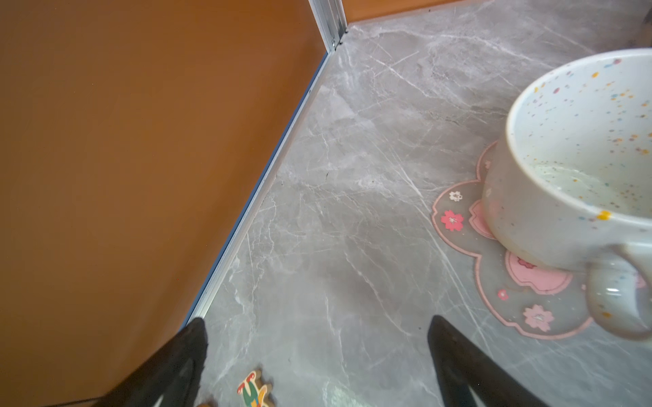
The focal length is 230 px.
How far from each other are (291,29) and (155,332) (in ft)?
1.497

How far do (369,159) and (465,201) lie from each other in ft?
0.349

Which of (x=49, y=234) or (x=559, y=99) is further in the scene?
(x=49, y=234)

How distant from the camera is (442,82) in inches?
10.71

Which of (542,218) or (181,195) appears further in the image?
(181,195)

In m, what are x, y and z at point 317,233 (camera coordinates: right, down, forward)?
(-0.002, 0.034, 0.250)

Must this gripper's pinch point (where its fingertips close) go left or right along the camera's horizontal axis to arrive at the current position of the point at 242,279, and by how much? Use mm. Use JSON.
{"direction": "left", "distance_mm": 87}

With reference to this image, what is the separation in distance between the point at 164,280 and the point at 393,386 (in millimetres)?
274

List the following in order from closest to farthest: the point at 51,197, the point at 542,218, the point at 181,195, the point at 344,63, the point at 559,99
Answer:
1. the point at 542,218
2. the point at 559,99
3. the point at 51,197
4. the point at 181,195
5. the point at 344,63

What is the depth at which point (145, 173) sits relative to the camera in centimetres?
24.8

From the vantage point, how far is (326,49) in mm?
459

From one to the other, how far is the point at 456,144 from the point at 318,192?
153 mm

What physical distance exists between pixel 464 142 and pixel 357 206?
121mm

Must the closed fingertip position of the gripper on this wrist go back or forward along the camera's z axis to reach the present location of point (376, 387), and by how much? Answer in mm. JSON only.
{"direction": "forward", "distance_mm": 77}

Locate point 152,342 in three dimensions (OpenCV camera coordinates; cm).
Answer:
(-20.6, 16.5, 28.3)

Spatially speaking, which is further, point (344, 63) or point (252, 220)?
point (344, 63)

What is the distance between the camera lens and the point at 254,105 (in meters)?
0.343

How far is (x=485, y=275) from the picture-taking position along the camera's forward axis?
0.175 metres

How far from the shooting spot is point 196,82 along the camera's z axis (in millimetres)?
271

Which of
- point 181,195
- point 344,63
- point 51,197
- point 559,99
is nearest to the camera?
point 559,99

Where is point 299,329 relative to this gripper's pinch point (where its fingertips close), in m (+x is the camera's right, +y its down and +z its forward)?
(-0.019, 0.063, 0.118)

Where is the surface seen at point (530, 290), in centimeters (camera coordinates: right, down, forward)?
(14.9, 6.0, 16.1)

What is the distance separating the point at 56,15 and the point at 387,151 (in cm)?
31.1

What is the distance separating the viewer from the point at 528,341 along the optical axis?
15.1 centimetres

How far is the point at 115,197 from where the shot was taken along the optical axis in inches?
9.11

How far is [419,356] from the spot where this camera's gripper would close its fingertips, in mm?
121

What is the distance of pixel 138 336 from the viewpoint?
0.270 meters
